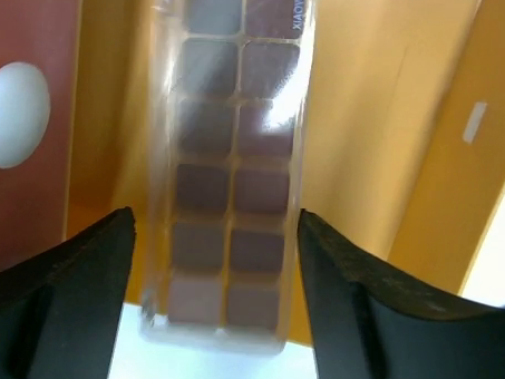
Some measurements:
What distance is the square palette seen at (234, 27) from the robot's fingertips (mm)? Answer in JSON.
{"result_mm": 69}
